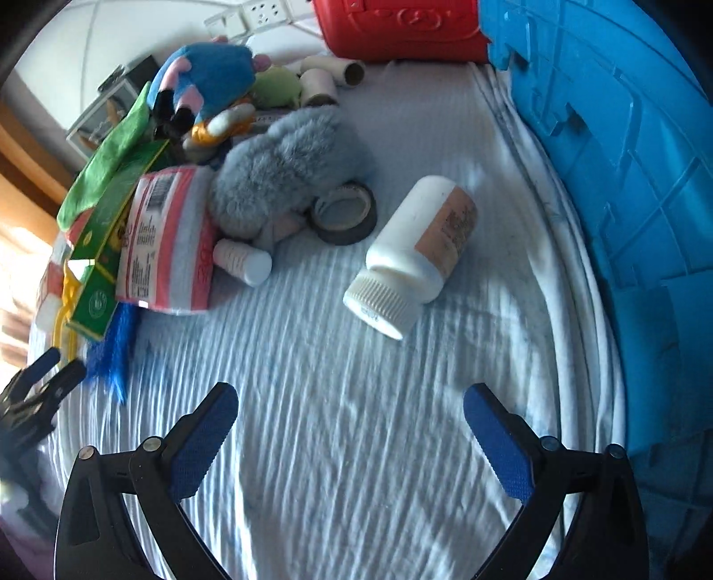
<question>What's the camera depth reading for pixel <307, 177>?
[A] 17.0 cm [B] 9.7 cm</question>
<answer>A</answer>
<question>Is the distance from the camera to pixel <552, 308> smaller than the distance from the camera to pixel <517, 180>?
[A] No [B] Yes</question>
<answer>B</answer>
<question>Which is the closer of the two, pixel <485, 510> or pixel <526, 159>?
[A] pixel <526, 159> [B] pixel <485, 510></question>
<answer>B</answer>
<question>How far does pixel <301, 299> lie from the point of view of this shot?
[A] 11.4 cm [B] 19.9 cm</question>
<answer>B</answer>
<question>Give me the range from the camera to pixel <268, 203>.
[A] 2.1 cm [B] 17.1 cm [C] 8.5 cm [D] 4.2 cm</question>
<answer>B</answer>
<question>Find the real distance, not the image one, between pixel <268, 203> and pixel <307, 177>.
[A] 3.1 cm [B] 0.8 cm [C] 6.2 cm [D] 1.6 cm</question>
<answer>A</answer>
<question>Could you work out the distance between pixel <301, 299> and pixel <485, 510>?
[A] 19.9 cm [B] 87.3 cm [C] 53.3 cm [D] 32.6 cm</question>
<answer>A</answer>
